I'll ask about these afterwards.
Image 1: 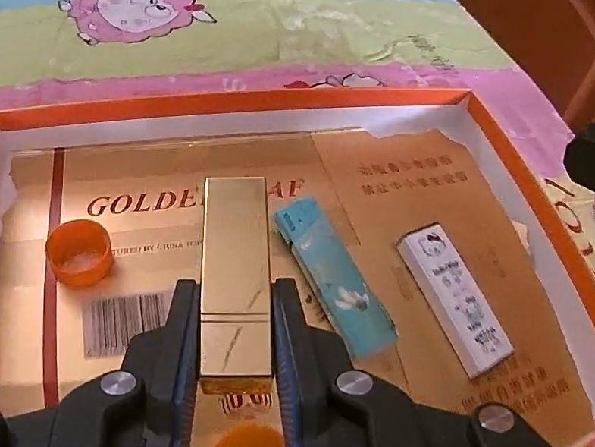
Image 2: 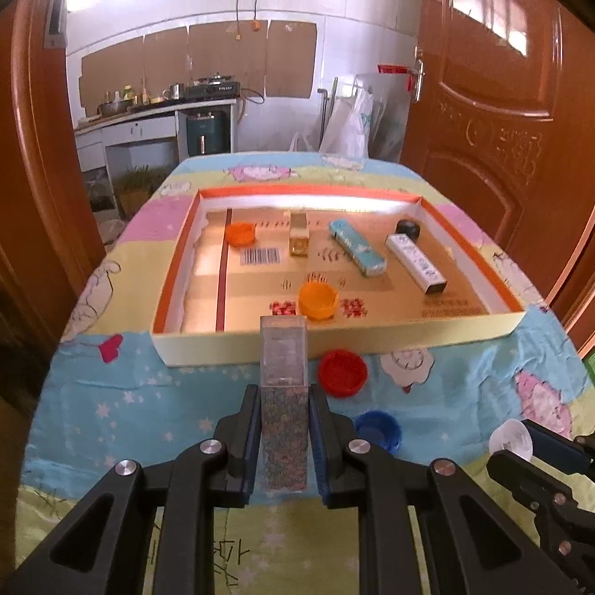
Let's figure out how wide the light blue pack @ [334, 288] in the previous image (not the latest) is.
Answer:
22 mm
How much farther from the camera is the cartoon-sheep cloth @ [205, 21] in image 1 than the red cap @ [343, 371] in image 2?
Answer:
195 mm
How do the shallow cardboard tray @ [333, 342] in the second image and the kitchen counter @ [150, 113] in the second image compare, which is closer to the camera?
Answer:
The shallow cardboard tray
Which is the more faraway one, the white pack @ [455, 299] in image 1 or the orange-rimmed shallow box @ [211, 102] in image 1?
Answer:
The orange-rimmed shallow box
